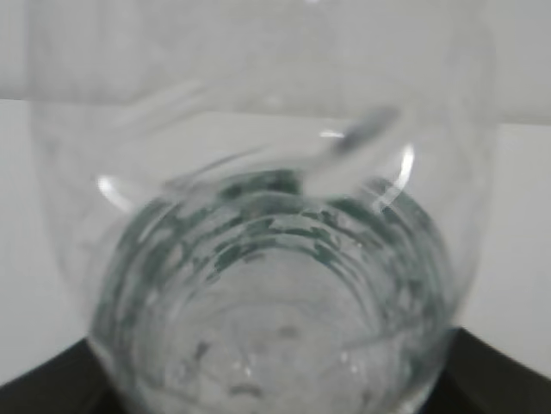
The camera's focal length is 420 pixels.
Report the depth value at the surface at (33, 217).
The depth of the surface at (33, 217) is 300 mm.

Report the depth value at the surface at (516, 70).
The depth of the surface at (516, 70) is 333 mm.

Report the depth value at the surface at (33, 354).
The depth of the surface at (33, 354) is 206 mm.

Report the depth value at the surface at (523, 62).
The depth of the surface at (523, 62) is 328 mm.

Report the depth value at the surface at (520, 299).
The depth of the surface at (520, 299) is 207 mm.

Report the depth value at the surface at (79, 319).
The depth of the surface at (79, 319) is 222 mm.

